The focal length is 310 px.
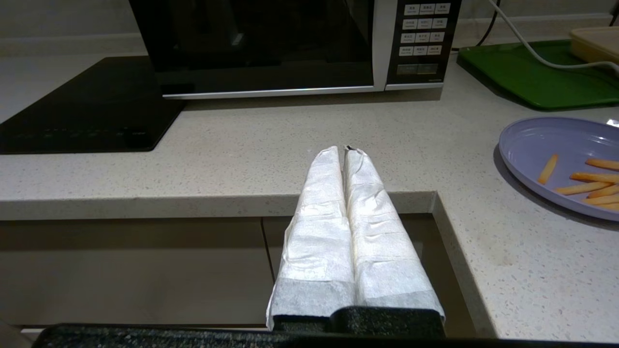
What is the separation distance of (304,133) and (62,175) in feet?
1.108

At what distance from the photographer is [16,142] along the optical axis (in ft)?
1.627

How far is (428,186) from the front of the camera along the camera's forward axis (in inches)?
14.31

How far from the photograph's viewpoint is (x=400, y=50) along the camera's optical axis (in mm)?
479

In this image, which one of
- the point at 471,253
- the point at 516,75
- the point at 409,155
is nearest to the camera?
the point at 471,253

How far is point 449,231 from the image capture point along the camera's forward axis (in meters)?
0.328

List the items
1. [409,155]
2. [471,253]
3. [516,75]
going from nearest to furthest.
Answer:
[471,253] < [409,155] < [516,75]

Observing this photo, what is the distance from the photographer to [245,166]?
40.3 cm

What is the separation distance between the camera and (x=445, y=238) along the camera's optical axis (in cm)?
33.6

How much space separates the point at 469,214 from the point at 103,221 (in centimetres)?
46.6

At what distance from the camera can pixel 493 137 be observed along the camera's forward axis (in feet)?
1.387

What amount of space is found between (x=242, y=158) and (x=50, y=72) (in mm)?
672

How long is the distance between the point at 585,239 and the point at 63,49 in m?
1.149

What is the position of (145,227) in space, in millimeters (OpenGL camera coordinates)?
(-230, -74, -431)

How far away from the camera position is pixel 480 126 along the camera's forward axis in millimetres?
440

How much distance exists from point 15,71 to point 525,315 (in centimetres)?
110.5

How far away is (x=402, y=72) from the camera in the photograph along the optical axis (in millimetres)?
501

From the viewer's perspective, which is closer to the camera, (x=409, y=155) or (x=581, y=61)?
(x=409, y=155)

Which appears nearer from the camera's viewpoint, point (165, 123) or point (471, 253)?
point (471, 253)

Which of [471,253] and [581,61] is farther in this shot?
[581,61]

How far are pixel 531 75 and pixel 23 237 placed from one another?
0.886m

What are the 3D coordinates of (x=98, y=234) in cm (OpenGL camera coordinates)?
(-30.7, -8.6, -44.6)

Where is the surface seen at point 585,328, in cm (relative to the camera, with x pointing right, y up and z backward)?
(21.4, -11.9, -23.9)
